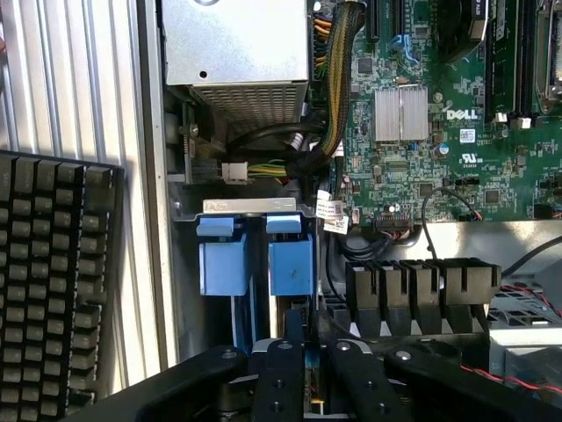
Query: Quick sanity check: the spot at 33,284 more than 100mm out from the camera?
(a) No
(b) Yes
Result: (b)
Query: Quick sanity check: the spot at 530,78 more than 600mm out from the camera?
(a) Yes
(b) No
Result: (b)
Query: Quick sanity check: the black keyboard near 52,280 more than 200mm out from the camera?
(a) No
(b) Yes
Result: (b)
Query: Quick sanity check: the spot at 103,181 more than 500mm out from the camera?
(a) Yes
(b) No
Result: (b)
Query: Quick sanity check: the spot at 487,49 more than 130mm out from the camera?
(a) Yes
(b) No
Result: (a)
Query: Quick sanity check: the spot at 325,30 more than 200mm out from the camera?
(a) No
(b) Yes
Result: (b)
